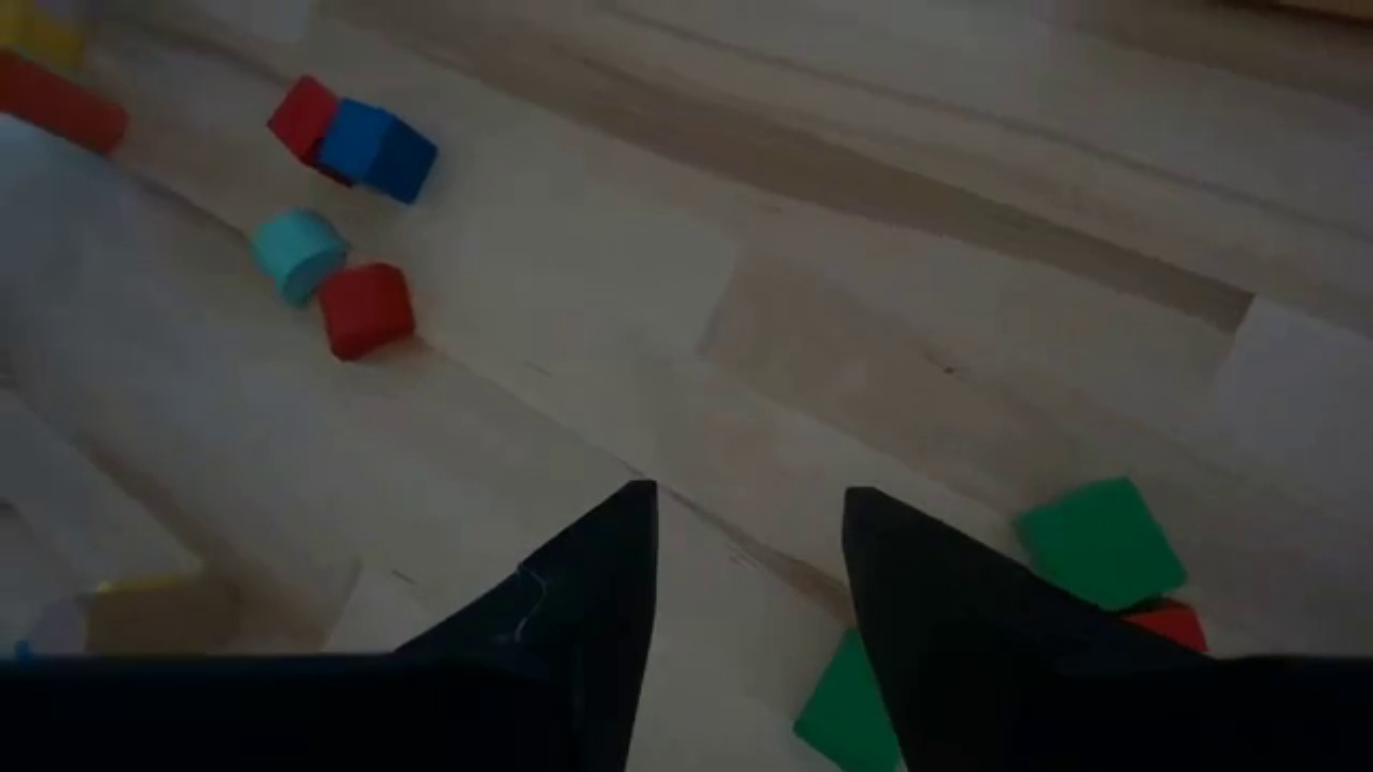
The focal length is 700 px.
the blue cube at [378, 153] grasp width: 3.0cm
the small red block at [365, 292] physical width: 3.5cm
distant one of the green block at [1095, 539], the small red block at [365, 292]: The small red block
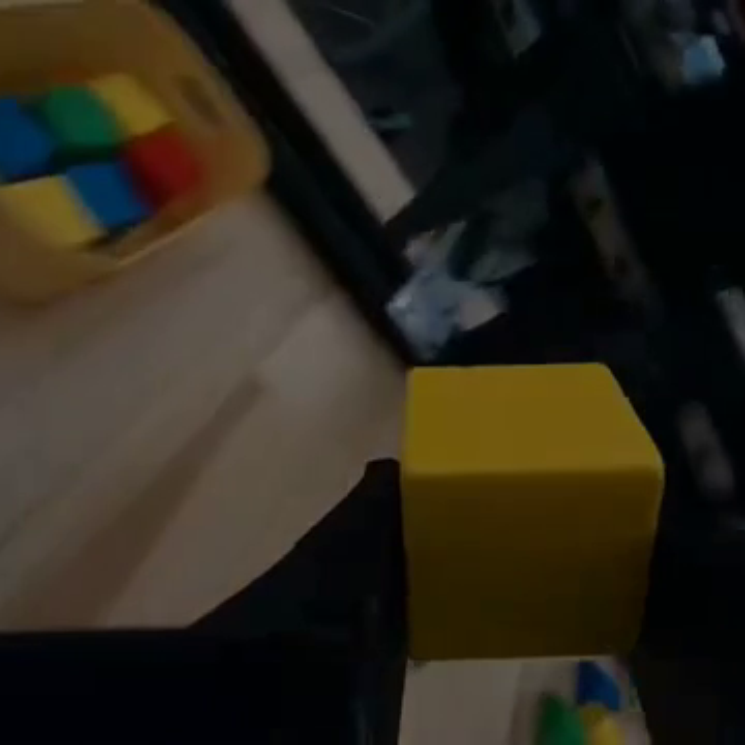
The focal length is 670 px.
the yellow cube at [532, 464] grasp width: 3.0cm
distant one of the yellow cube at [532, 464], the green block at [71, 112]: The green block
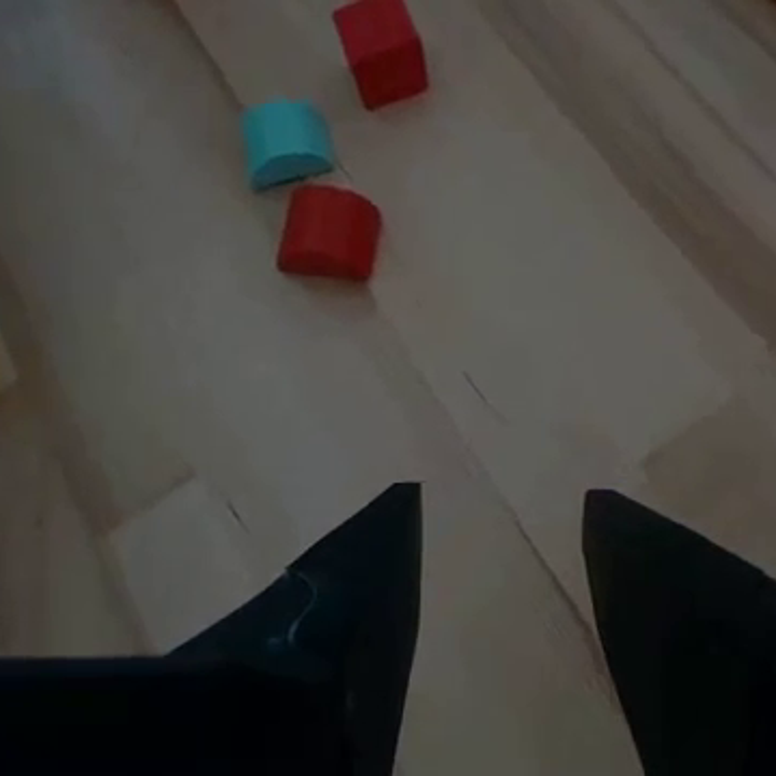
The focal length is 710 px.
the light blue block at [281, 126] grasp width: 3.5cm
